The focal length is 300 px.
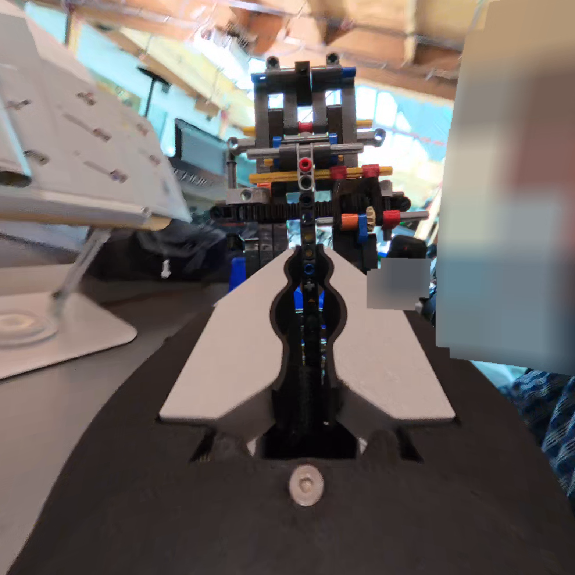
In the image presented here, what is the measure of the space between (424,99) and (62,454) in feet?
16.317

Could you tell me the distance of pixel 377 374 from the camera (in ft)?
0.235

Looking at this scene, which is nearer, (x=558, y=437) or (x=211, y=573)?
(x=211, y=573)

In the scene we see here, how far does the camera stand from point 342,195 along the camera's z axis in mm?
138

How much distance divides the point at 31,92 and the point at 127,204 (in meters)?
0.142

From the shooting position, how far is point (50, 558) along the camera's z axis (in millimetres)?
49

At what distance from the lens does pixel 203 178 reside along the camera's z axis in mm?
632

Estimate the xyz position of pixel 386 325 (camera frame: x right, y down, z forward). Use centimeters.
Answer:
(3.0, 1.1, 8.5)

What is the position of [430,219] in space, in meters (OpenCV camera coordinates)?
(2.253, -1.075, 4.391)

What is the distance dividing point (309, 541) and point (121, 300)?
0.571 metres

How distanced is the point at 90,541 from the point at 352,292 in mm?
81

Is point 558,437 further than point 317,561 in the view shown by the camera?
Yes

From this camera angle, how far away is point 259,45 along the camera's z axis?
434.7 centimetres

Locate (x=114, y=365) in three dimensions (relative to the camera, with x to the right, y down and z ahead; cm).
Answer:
(-20.4, 9.3, 37.8)

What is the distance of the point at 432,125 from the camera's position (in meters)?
4.691

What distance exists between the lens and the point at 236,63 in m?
4.263

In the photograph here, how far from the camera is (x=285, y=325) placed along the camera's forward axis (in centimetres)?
10.6

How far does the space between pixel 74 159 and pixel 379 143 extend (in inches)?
14.13

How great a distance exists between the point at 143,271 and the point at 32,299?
0.665 feet

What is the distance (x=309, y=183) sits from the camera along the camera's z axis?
0.440ft
